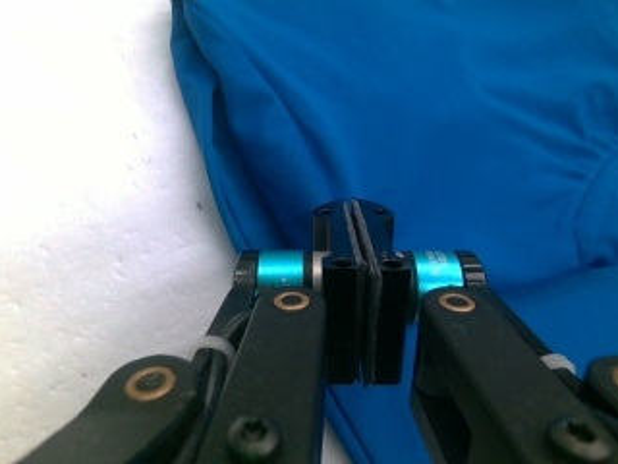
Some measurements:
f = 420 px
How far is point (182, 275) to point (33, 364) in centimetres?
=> 3.9 cm
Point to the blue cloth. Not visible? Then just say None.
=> (483, 116)
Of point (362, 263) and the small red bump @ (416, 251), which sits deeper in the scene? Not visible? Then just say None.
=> None
